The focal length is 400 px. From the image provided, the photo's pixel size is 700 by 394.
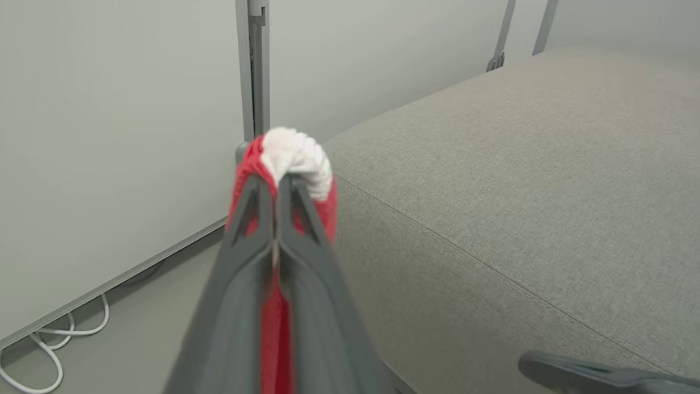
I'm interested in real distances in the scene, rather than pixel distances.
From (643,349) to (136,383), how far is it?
0.652 meters

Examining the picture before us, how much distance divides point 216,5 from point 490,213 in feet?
1.674

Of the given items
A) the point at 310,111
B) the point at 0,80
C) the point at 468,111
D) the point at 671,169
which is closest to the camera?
the point at 0,80

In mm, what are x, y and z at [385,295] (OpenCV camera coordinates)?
(42, 119, 504)

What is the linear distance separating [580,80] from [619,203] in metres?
0.412

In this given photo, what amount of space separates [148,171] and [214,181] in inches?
5.80

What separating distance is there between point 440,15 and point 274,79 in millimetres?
586

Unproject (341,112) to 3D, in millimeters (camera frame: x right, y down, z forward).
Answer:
(-20, -210, 976)

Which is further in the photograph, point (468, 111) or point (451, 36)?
point (451, 36)

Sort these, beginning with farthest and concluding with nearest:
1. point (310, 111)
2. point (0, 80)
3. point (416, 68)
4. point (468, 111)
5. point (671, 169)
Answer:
point (416, 68) > point (310, 111) > point (468, 111) > point (671, 169) > point (0, 80)

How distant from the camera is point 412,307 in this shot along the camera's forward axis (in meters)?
0.479

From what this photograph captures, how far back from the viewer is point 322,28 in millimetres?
797

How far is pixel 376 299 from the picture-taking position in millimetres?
520

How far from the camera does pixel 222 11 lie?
1.993 feet

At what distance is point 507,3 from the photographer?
1359 millimetres

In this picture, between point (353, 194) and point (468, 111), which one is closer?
point (353, 194)

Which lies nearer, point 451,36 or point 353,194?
point 353,194

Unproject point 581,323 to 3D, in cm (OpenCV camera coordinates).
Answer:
(19.6, 10.7, 37.8)

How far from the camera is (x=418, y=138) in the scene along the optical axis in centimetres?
58.0

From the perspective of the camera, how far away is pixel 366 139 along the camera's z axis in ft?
1.949

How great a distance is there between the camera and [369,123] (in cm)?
65.2

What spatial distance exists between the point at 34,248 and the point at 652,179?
0.832m

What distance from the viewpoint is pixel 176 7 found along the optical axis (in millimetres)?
543
